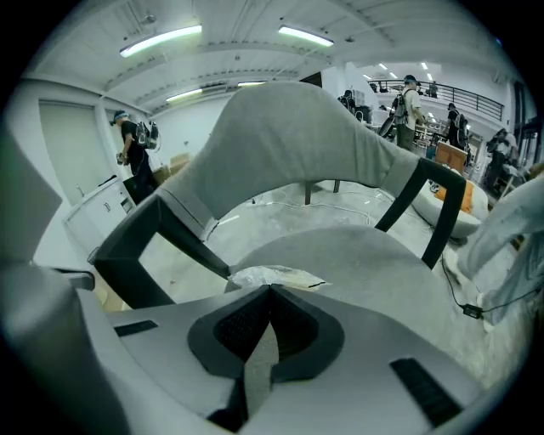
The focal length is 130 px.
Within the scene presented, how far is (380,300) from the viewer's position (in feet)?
0.511

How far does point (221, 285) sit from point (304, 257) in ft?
2.068

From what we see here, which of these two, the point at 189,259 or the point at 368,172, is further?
the point at 189,259

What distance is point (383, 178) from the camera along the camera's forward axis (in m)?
0.247

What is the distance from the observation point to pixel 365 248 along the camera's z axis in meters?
0.247

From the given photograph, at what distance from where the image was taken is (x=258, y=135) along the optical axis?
26.1 cm

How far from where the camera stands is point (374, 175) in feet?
0.860

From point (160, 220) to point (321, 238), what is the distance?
312 millimetres

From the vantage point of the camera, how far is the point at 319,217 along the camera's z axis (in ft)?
3.389

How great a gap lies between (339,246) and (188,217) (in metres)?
0.299

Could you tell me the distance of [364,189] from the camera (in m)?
1.300

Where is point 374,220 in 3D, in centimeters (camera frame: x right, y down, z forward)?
(87.3, -1.9, 91.4)

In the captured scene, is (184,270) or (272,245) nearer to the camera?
(272,245)

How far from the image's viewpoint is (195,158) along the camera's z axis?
19.4 cm

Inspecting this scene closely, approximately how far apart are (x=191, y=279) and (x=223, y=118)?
888 mm

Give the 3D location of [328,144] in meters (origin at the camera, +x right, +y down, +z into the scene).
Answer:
(0.146, -0.197, 0.281)

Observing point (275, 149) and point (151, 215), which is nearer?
point (151, 215)

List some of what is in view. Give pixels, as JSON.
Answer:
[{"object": "crinkled clear plastic packet", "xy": [273, 276]}]
